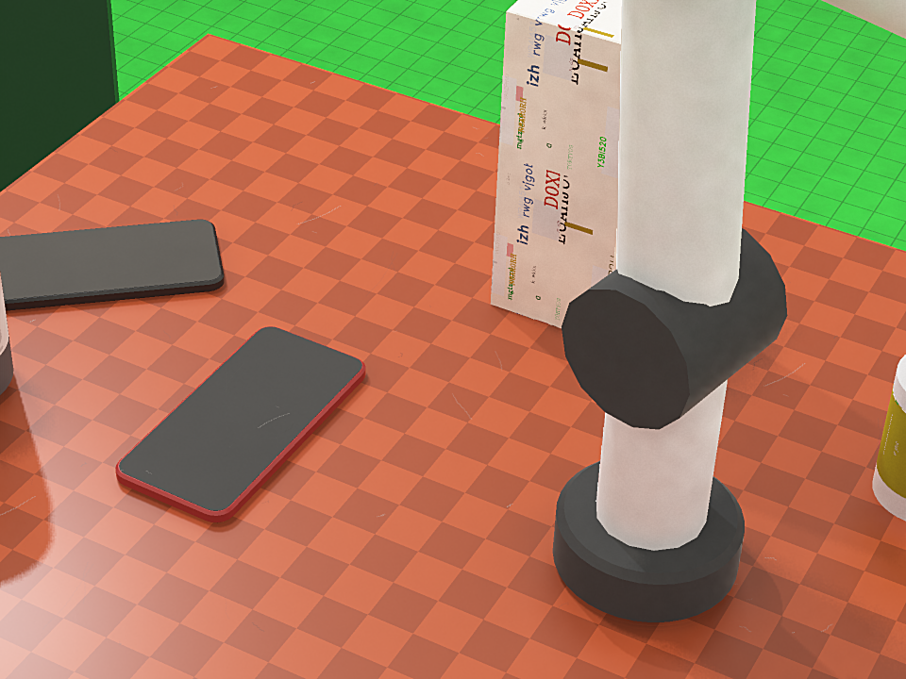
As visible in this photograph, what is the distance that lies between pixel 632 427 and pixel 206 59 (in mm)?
594

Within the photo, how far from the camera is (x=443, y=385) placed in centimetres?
115.6

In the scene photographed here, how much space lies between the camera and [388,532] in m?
1.058

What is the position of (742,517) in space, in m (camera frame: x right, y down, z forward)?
(0.149, 0.092, 1.029)

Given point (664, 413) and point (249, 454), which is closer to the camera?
point (664, 413)

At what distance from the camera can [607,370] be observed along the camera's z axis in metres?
0.936

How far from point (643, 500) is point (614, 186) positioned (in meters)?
0.215

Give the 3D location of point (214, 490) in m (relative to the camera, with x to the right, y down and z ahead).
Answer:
(-0.127, 0.081, 1.067)

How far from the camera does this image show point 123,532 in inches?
41.43

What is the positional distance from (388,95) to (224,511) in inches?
17.42

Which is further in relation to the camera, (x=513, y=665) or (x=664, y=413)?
(x=513, y=665)

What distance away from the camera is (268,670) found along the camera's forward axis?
3.213ft

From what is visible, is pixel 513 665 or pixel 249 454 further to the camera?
pixel 249 454

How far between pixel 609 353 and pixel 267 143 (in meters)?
0.485

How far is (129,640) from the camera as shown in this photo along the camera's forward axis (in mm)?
992

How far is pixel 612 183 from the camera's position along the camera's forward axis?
1.122 m

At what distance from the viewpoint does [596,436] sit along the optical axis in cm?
112.5
